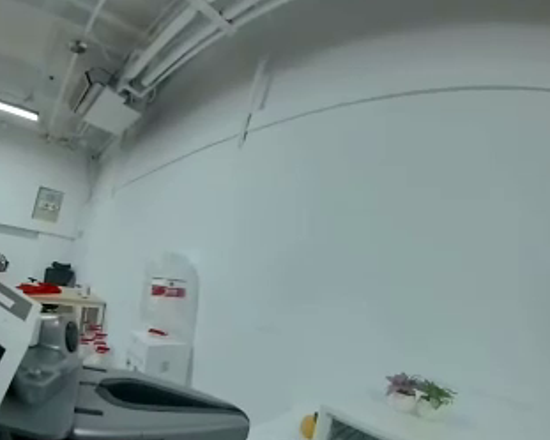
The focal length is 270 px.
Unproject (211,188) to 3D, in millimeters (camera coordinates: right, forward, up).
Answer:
(-422, 1836, 221)

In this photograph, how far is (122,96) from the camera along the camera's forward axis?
2.974 m

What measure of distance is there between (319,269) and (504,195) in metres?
0.727

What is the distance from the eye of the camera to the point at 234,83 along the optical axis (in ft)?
7.237

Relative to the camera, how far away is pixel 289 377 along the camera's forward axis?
94.7 cm

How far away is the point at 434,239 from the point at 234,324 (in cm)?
98.4

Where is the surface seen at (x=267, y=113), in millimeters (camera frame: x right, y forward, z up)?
(-47, 1728, 667)

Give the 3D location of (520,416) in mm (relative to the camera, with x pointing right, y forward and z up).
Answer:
(699, 426, -484)

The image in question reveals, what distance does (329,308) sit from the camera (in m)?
0.964

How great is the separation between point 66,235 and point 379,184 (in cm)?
531.8

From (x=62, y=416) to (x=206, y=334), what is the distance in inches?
57.26

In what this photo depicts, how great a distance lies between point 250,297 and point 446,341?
2.909 feet

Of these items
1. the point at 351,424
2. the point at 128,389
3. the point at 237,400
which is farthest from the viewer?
the point at 237,400

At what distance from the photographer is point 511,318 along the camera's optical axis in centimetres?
57.3

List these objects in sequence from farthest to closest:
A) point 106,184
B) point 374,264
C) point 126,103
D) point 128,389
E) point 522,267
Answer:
1. point 106,184
2. point 126,103
3. point 374,264
4. point 522,267
5. point 128,389

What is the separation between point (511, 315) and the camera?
577 mm

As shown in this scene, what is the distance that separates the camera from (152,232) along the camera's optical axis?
2.244 meters

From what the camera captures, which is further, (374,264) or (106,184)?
(106,184)

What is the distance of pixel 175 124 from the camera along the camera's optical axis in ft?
8.908

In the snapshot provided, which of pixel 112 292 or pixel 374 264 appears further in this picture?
pixel 112 292

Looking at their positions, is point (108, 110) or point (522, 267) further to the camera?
point (108, 110)

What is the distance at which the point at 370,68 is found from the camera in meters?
1.333

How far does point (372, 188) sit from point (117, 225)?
292.5 cm
